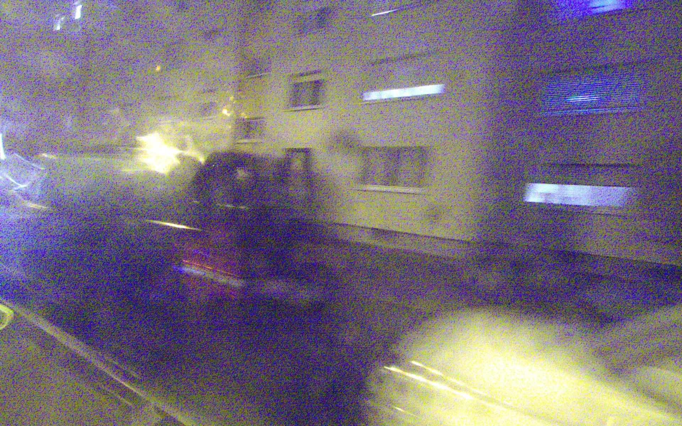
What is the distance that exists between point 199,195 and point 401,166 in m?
9.85

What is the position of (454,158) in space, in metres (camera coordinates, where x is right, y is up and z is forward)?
(3.17, 1.74, 9.89)

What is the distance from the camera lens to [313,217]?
3.50 meters

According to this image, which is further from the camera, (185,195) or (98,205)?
(98,205)

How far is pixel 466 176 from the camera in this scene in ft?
31.8

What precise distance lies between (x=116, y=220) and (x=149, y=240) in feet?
2.12

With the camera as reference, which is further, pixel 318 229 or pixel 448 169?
pixel 448 169

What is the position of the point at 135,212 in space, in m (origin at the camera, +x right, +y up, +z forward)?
(-1.72, 0.08, 2.91)

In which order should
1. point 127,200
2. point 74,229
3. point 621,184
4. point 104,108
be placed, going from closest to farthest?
1. point 127,200
2. point 74,229
3. point 621,184
4. point 104,108

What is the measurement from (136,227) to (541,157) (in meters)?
11.5

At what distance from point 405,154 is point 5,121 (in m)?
35.1

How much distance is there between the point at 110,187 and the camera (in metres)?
3.04

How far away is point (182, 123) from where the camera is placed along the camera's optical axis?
1787cm

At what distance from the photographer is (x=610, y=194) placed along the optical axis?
10356mm

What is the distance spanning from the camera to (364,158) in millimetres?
12190

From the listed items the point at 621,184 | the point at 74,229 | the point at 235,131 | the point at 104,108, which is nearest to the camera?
the point at 74,229

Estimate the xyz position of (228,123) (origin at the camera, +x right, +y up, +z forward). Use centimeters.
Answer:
(-510, 429, 1574)

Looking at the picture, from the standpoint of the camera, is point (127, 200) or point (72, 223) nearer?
point (127, 200)

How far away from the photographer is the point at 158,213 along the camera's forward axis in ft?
8.83

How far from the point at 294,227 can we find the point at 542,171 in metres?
10.6

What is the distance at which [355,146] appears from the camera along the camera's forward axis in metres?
11.8

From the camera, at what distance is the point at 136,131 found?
68.2 ft

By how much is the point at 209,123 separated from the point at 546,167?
46.5ft
